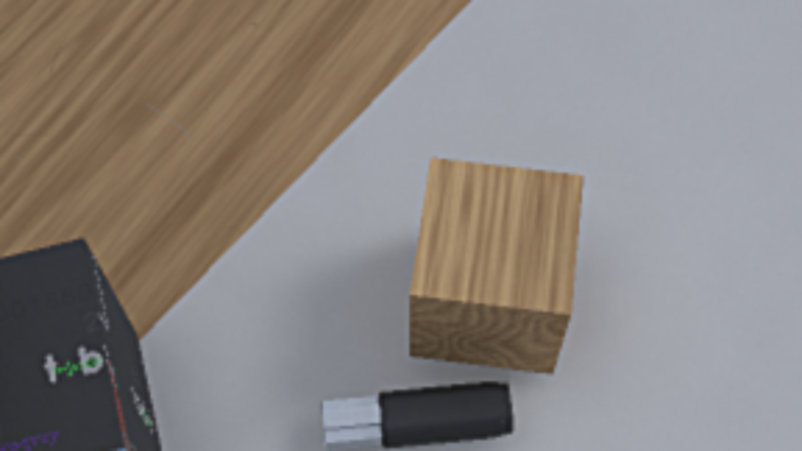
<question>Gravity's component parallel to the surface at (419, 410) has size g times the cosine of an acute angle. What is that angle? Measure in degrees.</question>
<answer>89</answer>
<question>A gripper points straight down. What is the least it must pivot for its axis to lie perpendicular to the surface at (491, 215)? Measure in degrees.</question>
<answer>0</answer>
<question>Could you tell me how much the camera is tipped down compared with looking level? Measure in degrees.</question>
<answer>61</answer>
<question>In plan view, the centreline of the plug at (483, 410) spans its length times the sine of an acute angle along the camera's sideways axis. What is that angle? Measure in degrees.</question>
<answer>86</answer>
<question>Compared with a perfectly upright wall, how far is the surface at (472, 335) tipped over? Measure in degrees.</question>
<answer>0</answer>
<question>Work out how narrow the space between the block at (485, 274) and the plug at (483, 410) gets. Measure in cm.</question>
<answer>0.7</answer>
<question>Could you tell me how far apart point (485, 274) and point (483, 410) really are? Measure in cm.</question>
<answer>3.8</answer>
